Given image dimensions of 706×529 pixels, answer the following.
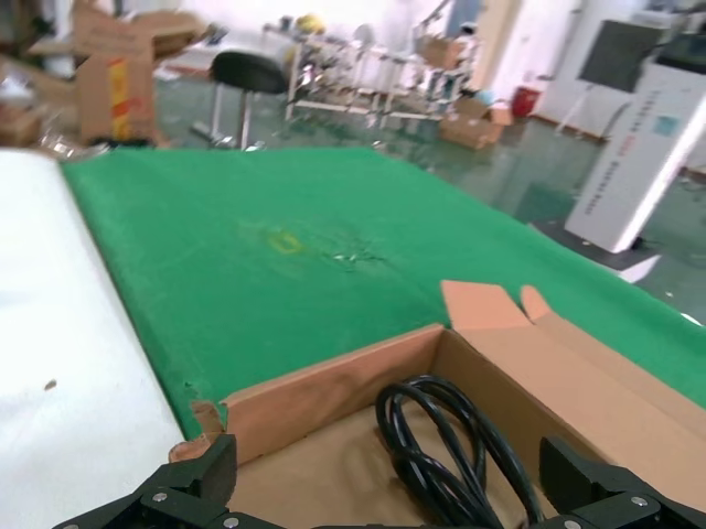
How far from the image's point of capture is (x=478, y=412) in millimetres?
255

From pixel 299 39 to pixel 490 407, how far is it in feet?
14.364

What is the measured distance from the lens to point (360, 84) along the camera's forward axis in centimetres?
461.2

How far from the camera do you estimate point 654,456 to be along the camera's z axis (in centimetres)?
31.8

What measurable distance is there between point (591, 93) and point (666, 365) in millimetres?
6739

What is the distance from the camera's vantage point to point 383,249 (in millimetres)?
524

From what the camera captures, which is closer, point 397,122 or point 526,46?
point 397,122

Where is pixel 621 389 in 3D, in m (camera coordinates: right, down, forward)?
(0.243, 0.112, 0.391)

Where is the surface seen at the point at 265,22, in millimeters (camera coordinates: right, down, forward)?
(-877, -2384, 4174)

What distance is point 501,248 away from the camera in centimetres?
61.2

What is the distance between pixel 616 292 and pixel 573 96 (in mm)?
6881

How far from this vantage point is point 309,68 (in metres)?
4.228

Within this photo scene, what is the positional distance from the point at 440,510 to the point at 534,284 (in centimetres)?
37.2

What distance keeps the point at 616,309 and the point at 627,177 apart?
6.036ft

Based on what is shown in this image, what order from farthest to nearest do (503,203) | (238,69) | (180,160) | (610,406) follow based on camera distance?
1. (503,203)
2. (238,69)
3. (180,160)
4. (610,406)

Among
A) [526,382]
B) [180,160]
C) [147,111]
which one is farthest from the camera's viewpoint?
[147,111]

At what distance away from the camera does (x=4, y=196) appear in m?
0.444

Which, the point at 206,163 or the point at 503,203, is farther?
the point at 503,203

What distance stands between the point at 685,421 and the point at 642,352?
0.329ft

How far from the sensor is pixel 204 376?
11.67 inches

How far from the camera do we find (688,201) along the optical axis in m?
4.649

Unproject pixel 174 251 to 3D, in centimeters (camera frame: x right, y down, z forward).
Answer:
(-17.7, -1.5, 42.2)

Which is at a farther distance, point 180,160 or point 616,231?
point 616,231
